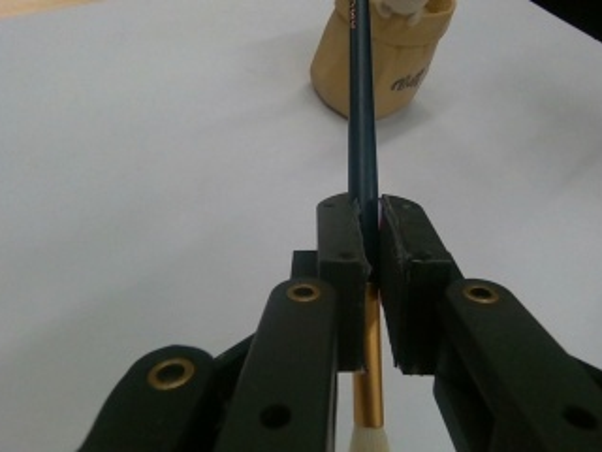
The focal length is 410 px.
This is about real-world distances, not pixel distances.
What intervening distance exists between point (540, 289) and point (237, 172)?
18.9 centimetres

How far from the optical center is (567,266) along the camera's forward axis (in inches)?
9.58

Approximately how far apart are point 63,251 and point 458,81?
0.32 meters

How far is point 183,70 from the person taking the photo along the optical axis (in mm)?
285

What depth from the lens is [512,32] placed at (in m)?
0.42

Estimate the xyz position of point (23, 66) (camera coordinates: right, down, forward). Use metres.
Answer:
(-0.170, -0.098, 0.259)

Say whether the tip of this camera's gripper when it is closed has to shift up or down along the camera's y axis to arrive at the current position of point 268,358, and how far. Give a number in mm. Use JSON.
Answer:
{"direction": "down", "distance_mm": 17}

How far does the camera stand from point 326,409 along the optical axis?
49mm

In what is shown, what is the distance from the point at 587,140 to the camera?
1.084 feet

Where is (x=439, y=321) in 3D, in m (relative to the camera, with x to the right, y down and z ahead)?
(0.027, 0.018, 0.077)

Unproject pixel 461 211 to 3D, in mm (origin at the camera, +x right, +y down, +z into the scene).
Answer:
(103, -9, 254)

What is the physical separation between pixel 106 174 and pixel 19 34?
13.7 cm

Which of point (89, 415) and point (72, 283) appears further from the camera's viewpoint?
point (72, 283)

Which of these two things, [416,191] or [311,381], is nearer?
[311,381]

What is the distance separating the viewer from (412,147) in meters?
0.28

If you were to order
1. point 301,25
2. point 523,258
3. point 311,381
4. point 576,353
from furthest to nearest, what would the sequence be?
point 301,25 > point 523,258 > point 576,353 > point 311,381

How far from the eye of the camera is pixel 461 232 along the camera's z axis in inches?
9.60

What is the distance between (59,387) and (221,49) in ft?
0.81

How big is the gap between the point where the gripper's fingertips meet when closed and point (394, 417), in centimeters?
10.5

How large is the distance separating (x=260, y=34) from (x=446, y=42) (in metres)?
0.18

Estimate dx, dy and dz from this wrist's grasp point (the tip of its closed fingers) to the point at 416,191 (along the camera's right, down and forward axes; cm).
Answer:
(5.8, -2.4, 14.7)

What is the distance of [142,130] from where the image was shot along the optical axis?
0.24 m

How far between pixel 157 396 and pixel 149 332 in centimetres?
13.3

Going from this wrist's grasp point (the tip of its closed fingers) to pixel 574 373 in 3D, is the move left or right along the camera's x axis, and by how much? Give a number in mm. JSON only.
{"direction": "right", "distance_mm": 20}

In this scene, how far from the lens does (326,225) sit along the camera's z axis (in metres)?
0.09

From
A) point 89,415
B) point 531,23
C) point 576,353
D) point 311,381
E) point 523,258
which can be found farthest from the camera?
point 531,23
